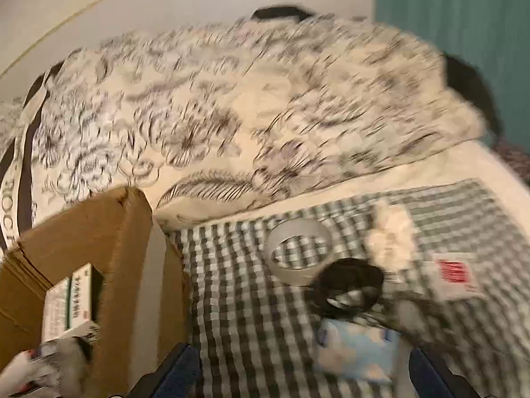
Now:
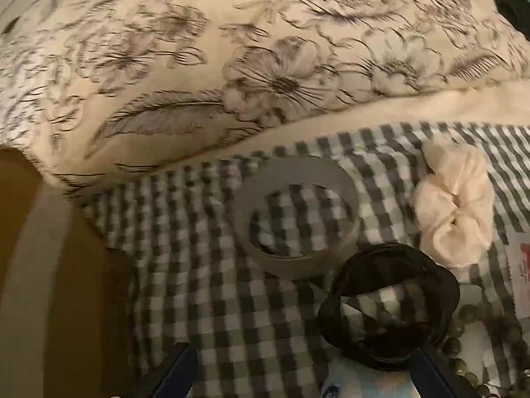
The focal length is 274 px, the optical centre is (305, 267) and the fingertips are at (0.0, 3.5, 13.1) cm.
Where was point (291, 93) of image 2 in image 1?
[292, 178]
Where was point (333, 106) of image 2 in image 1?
[319, 186]
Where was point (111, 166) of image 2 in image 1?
[173, 216]
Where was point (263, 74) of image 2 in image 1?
[275, 166]
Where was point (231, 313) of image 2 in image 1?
[263, 305]
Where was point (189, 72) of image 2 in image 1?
[230, 161]
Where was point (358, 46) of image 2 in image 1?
[334, 145]
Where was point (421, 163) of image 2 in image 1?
[374, 218]
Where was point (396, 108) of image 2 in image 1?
[359, 184]
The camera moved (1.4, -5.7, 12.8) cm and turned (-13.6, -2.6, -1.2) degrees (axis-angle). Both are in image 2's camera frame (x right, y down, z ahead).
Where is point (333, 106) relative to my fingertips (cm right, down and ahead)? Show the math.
Match in image 1: (319, 186)
Lens distortion: too large to triangulate
Estimated depth ≈ 21.7 cm
Right of the camera ≈ 2.5 cm
Down from the camera ≈ -14.6 cm
Offset = (right, down, depth) − fingertips = (2.5, -14.6, 21.7) − (0.0, 3.5, 13.1) = (2.5, -18.1, 8.6) cm
Between the fingers? no
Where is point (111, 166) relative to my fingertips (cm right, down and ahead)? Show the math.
Match in image 1: (173, 216)
Lens distortion: too large to triangulate
Estimated depth ≈ 19.5 cm
Right of the camera ≈ -18.1 cm
Down from the camera ≈ -9.4 cm
Offset = (right, down, depth) − fingertips = (-18.1, -9.4, 19.5) − (0.0, 3.5, 13.1) = (-18.1, -12.9, 6.4) cm
Between the fingers? no
